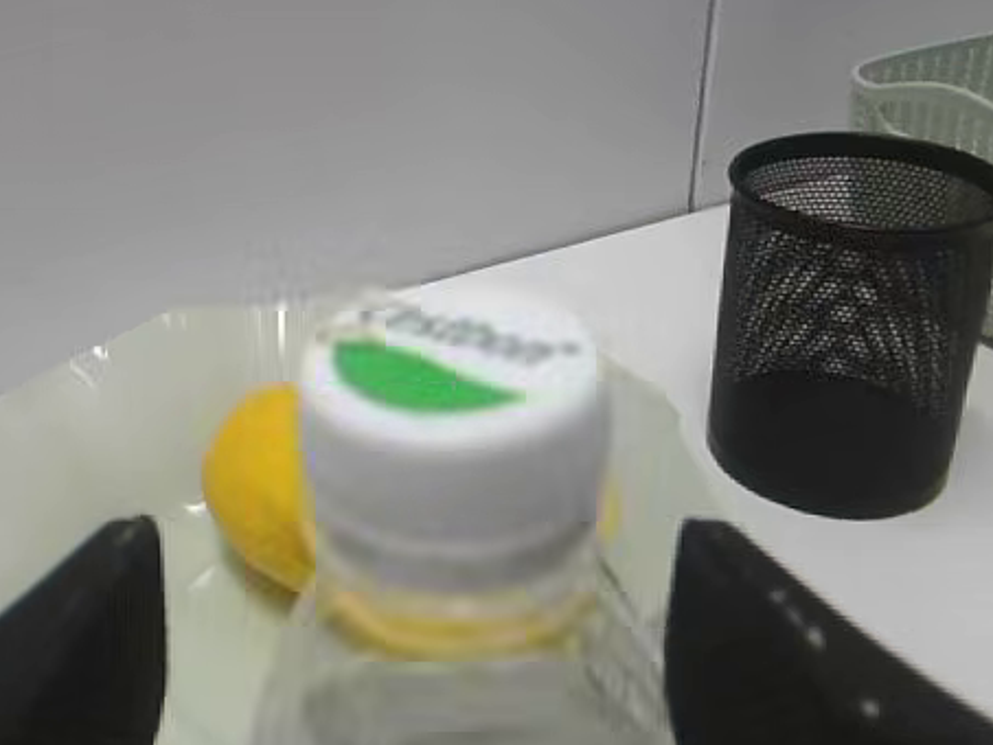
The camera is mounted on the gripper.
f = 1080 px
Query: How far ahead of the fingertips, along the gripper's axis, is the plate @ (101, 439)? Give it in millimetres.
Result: 199mm
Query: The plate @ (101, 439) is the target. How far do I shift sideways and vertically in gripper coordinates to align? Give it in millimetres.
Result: left 92mm and down 87mm
